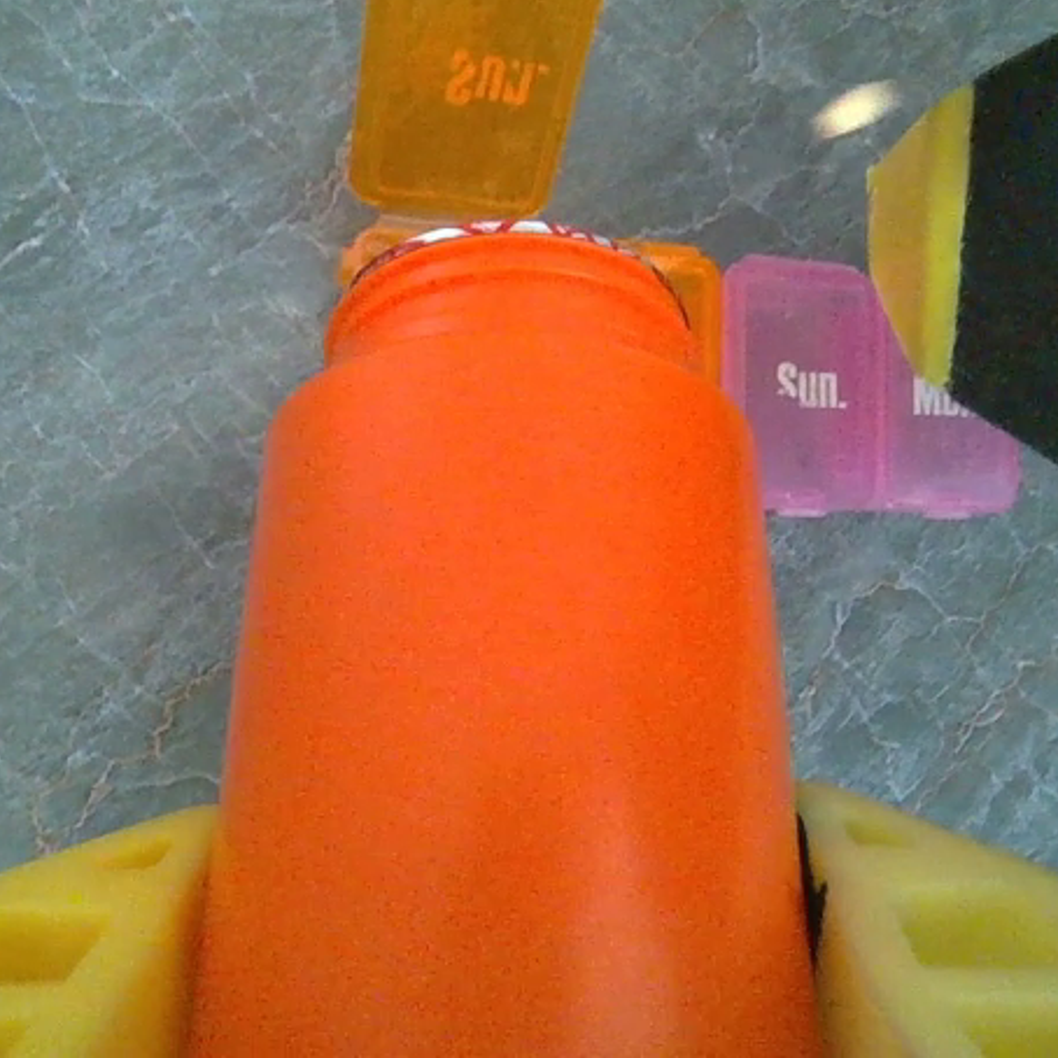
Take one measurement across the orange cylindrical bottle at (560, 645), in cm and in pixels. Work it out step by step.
Real size ≈ 4.5 cm
Endpoints: (241, 645), (774, 645)
Size in the image = 774 - 241 = 533 px
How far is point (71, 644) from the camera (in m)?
0.14
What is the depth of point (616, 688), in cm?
6.6
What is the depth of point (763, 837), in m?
0.07
